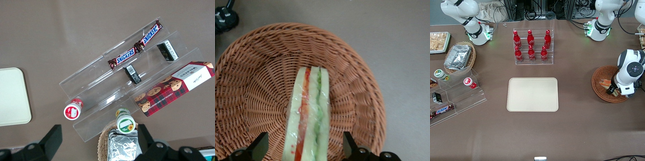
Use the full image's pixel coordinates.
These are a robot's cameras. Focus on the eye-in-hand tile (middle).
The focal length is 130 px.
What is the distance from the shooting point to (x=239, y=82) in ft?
0.78

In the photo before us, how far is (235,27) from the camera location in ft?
0.83

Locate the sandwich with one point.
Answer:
(308, 114)

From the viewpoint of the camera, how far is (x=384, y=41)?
0.22 metres

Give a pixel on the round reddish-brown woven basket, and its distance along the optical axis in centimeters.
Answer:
(255, 67), 23.4 centimeters

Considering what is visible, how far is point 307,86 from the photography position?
17.5 centimetres

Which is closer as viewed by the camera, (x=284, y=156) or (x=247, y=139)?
(x=284, y=156)

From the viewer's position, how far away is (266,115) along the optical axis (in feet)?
0.80

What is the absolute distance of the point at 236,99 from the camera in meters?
0.24

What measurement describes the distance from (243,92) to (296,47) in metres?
0.14

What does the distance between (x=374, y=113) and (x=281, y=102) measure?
158 mm

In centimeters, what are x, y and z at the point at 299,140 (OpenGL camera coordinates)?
(-2.4, -6.0, -13.2)

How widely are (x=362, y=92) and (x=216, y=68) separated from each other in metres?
0.23

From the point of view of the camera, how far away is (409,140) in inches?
8.80

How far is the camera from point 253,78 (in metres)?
0.24

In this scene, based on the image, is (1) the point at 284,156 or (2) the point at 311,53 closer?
(1) the point at 284,156

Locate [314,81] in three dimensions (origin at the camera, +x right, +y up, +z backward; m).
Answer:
(-0.012, 0.002, -0.184)

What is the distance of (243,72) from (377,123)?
0.24 metres

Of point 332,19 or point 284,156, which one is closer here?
point 284,156
